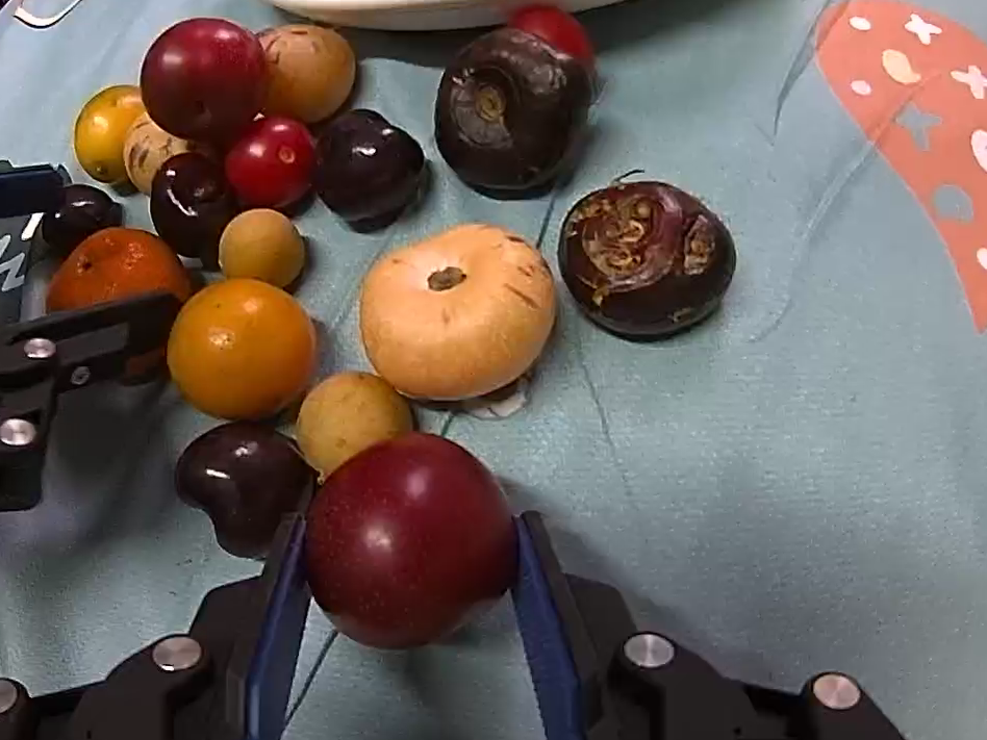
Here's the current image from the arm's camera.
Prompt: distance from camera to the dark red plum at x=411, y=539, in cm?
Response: 10.0

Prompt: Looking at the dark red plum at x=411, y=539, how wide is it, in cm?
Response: 3.8

